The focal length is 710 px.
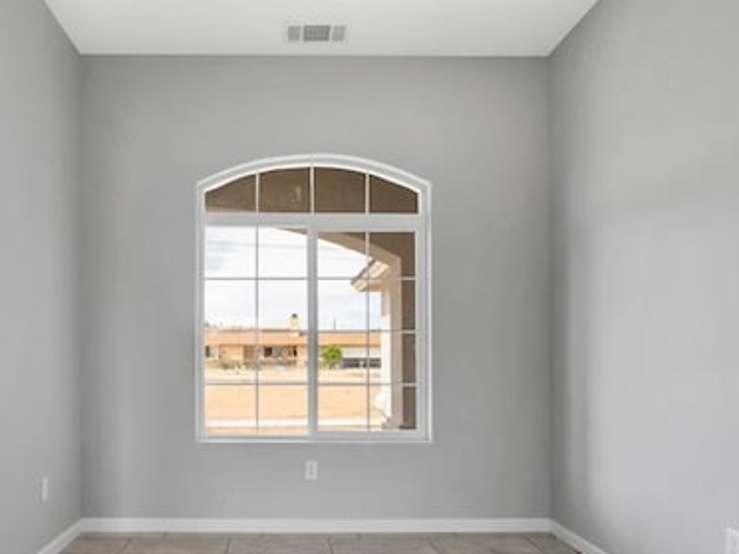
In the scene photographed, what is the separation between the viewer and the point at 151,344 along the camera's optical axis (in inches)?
178

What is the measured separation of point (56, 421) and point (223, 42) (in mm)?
2575

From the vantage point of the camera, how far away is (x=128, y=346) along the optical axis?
4.51 metres

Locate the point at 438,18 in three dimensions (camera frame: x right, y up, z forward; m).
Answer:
(0.38, 1.51, 4.40)

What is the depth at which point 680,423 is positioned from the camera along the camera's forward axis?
3397 millimetres

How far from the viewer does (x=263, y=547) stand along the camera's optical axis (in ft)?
13.7

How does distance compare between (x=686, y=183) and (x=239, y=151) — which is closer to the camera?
(x=686, y=183)

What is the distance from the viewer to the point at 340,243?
490 cm

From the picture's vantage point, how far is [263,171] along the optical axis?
15.9 ft

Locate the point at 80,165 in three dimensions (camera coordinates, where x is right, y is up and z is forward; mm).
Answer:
(-1896, 733, 4526)

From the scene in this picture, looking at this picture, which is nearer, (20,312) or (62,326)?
(20,312)

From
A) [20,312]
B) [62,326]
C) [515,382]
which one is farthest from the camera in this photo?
[515,382]

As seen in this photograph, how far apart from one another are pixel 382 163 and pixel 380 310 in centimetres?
98

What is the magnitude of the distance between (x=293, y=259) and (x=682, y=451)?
2.57 metres

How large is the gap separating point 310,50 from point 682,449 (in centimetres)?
317

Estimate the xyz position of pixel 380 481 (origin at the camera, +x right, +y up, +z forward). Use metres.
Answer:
(0.06, -1.35, 4.67)

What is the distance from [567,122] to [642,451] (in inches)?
82.4

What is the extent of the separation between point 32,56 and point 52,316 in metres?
1.43

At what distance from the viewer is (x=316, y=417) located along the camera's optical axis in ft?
15.6

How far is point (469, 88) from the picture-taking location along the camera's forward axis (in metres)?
4.98

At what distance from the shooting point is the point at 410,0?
4.16 m

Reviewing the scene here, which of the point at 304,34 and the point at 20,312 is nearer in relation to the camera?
the point at 20,312

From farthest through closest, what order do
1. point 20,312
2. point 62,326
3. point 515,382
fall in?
point 515,382 → point 62,326 → point 20,312
